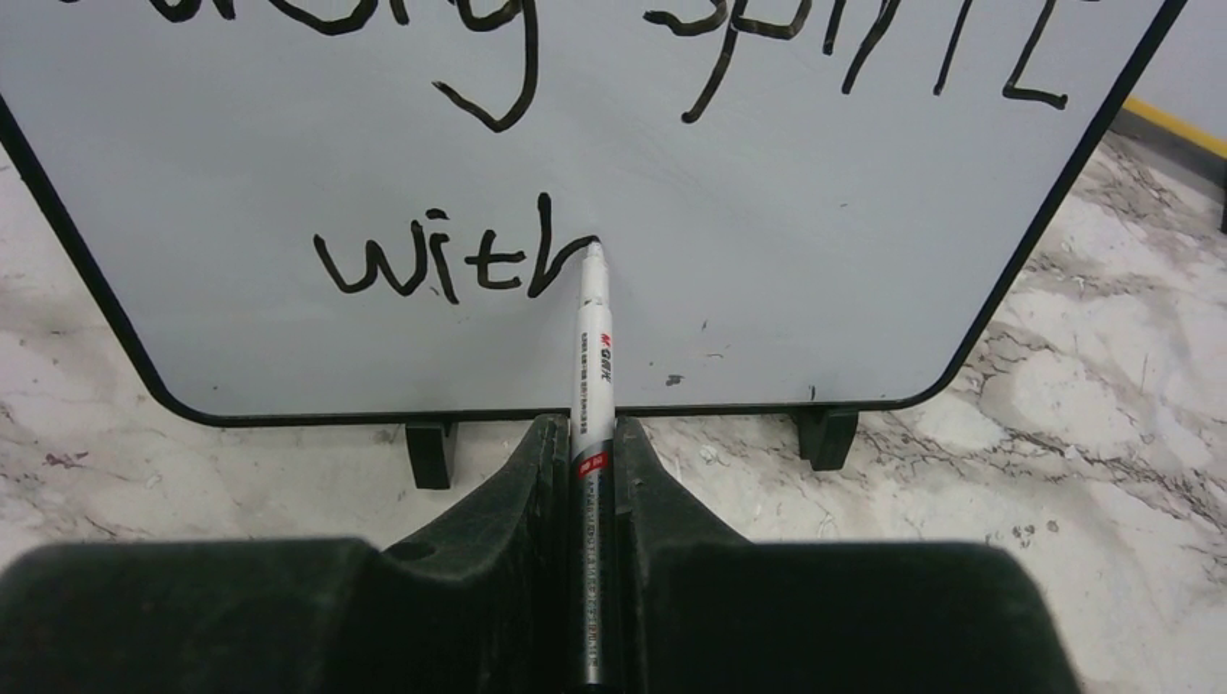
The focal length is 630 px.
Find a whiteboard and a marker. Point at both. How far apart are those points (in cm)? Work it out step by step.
Whiteboard: at (253, 140), depth ≈ 16.0 cm
Marker: at (593, 461), depth ≈ 11.0 cm
Offset across the image ≈ 11.6 cm
Depth offset = 16.0 − 11.0 = 5.0 cm
Total distance = √(offset across the image² + depth offset²) = √(11.6² + 5.0²) = 12.6 cm
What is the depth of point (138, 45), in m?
0.143
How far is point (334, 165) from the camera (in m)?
0.167
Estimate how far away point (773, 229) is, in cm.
19.7
